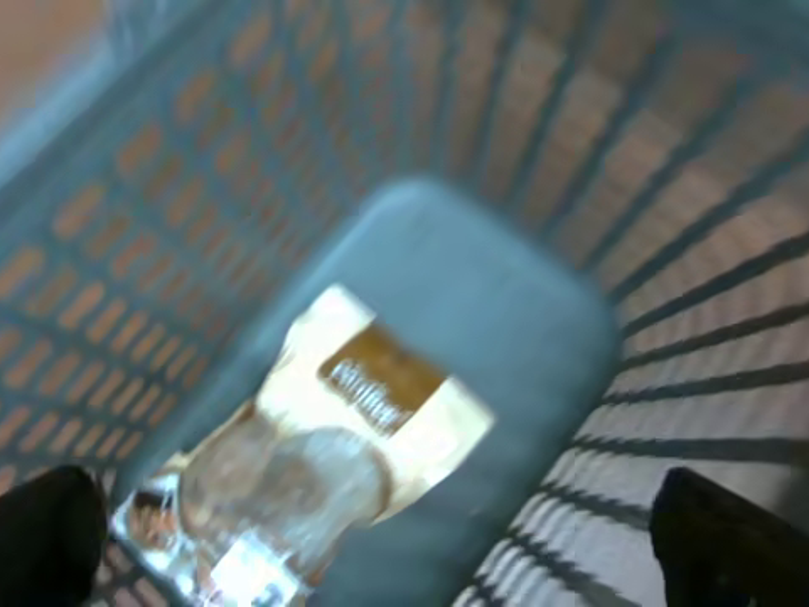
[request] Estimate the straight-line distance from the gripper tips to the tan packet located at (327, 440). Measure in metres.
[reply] 0.294
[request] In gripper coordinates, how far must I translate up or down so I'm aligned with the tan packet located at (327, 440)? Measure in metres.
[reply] down: 0.181
